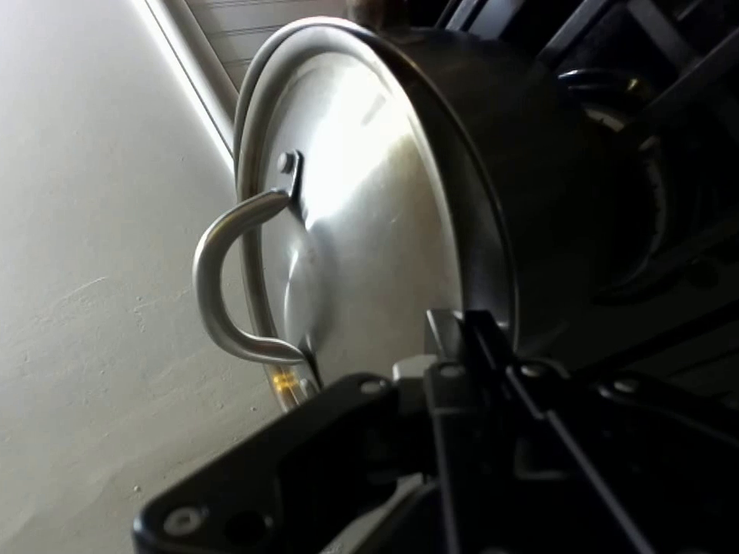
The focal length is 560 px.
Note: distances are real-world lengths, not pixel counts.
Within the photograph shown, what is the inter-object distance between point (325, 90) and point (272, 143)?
0.169 feet

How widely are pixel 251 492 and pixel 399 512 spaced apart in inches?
0.93

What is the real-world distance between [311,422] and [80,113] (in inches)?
21.38

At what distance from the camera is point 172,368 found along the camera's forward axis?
1.534ft

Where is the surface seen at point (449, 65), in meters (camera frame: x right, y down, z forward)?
(0.027, -0.073, 0.196)

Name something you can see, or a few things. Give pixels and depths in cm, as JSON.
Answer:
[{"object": "silver metal lid", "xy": [378, 224], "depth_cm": 20.5}, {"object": "pale wall", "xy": [40, 270], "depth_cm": 46.3}, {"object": "curved loop handle", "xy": [210, 285], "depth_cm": 22.2}, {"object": "large pot", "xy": [547, 146], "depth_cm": 20.6}]

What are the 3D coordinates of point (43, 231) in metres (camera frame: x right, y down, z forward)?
(-0.279, -0.039, 0.479)

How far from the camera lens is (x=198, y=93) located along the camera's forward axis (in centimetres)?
59.8

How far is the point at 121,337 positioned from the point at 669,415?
442mm

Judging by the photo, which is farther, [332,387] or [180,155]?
[180,155]

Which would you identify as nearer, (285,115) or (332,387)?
(332,387)

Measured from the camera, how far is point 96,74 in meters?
0.569

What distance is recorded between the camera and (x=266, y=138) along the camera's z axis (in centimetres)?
26.7

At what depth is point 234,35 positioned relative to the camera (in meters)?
0.653

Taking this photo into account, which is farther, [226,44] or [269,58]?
[226,44]

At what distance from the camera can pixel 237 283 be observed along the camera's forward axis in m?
0.525

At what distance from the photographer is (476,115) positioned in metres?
0.186

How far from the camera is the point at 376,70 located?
0.191 meters
